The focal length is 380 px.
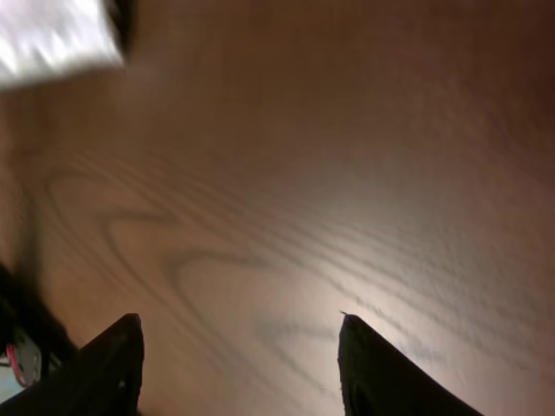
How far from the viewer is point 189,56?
255mm

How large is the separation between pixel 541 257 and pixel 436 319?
5.3 centimetres

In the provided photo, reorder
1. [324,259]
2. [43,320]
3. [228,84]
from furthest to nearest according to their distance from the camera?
[43,320]
[228,84]
[324,259]

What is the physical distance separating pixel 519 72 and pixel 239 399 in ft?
0.833

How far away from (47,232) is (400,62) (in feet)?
1.292

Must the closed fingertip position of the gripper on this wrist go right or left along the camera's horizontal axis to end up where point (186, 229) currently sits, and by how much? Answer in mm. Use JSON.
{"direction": "left", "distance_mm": 59}

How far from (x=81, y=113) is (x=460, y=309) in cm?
33.6

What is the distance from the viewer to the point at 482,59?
0.168 metres

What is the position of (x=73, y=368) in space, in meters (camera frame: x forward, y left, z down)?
(0.062, 0.036, 0.028)

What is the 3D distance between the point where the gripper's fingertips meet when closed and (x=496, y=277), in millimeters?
133

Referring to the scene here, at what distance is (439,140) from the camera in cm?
18.0

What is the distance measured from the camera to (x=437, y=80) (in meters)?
0.178

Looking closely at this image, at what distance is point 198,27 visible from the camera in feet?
0.812

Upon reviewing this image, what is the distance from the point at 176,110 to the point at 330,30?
124 mm

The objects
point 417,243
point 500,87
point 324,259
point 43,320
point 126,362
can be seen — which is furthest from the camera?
point 43,320

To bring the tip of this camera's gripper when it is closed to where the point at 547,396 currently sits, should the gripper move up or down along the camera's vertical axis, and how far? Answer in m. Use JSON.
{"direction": "down", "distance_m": 0.046}

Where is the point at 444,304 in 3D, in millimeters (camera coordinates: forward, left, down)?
(188, -79, 46)

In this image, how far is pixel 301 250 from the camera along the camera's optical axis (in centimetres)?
22.6

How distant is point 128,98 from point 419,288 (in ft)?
0.827

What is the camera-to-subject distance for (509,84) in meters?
0.164

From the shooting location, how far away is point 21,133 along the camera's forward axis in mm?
406

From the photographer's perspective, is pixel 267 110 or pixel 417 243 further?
pixel 267 110

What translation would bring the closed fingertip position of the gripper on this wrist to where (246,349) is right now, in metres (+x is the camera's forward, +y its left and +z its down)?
(0.165, 0.012, 0.064)

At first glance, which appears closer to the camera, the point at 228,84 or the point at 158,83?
the point at 228,84

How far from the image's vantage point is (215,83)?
0.246m

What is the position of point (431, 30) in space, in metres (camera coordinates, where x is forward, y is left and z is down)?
(0.176, -0.070, -0.081)
